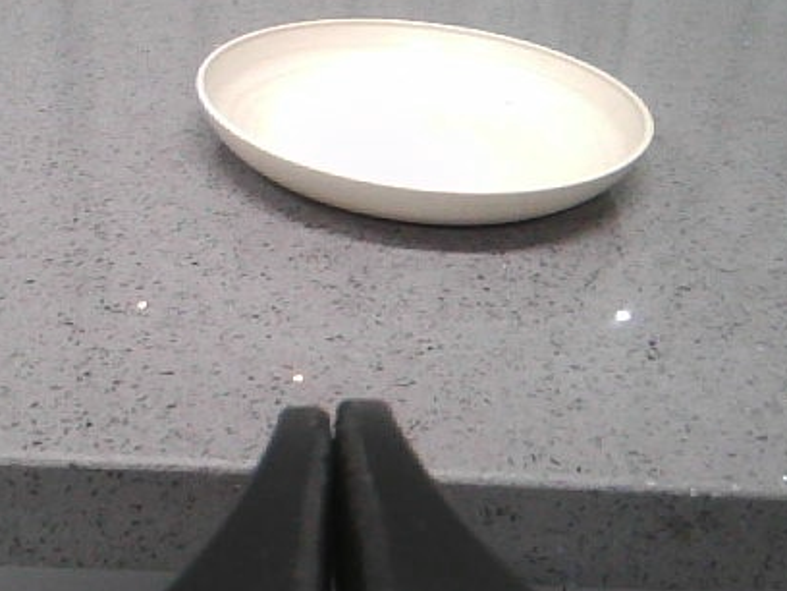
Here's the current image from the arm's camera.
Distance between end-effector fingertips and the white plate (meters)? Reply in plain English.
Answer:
The white plate sits 0.339 meters from the gripper's fingertips.
